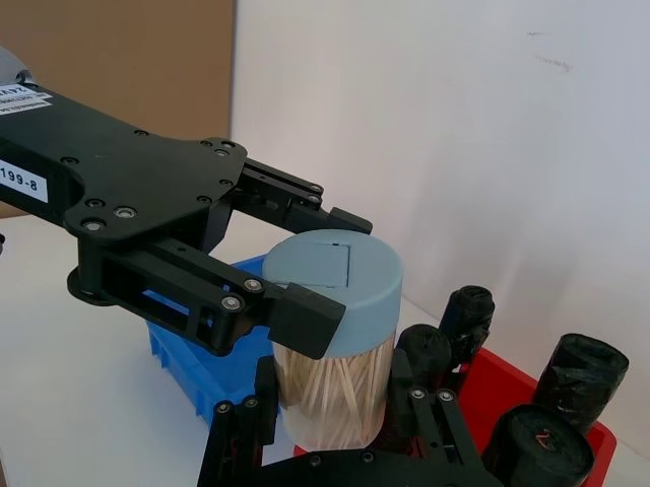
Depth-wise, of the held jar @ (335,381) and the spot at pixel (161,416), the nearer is the held jar @ (335,381).
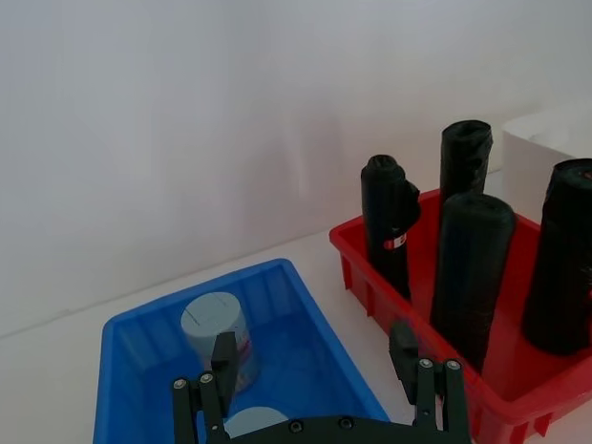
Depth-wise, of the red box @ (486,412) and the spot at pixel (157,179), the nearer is the red box @ (486,412).
